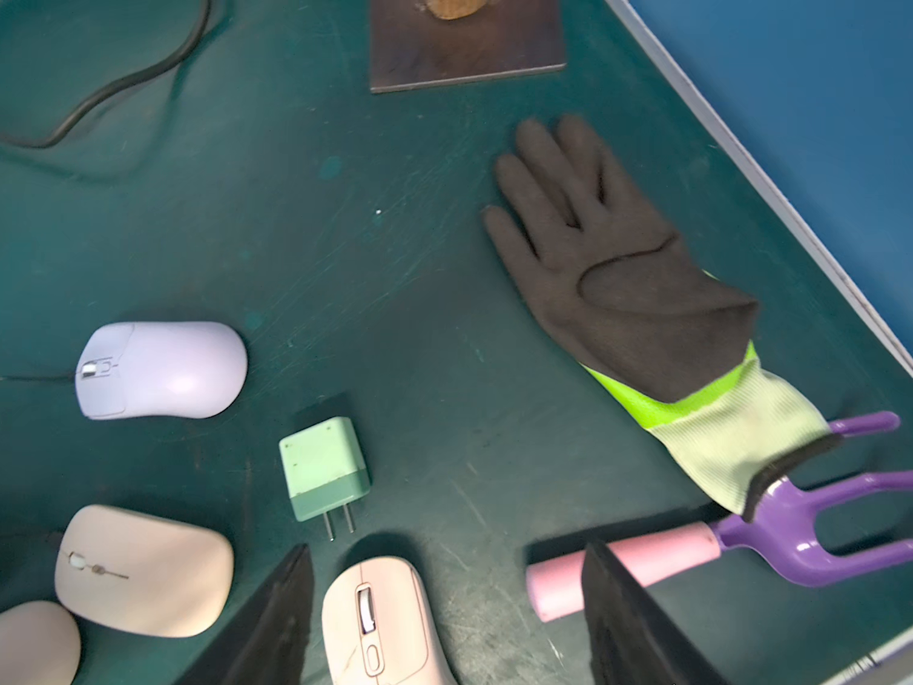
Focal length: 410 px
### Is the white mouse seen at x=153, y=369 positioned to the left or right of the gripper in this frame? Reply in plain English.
Measured against the claw, the white mouse seen at x=153, y=369 lies left.

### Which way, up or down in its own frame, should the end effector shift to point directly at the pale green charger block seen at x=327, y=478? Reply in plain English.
For pointing at the pale green charger block seen at x=327, y=478, the required vertical shift in the tool frame is down.

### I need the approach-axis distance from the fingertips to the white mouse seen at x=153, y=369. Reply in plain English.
Looking down the gripper's axis, the fingertips are behind the white mouse seen at x=153, y=369 by 0.156 m.

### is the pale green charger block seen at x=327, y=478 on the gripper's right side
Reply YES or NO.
NO

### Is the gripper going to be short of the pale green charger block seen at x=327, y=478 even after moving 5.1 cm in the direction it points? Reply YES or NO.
YES

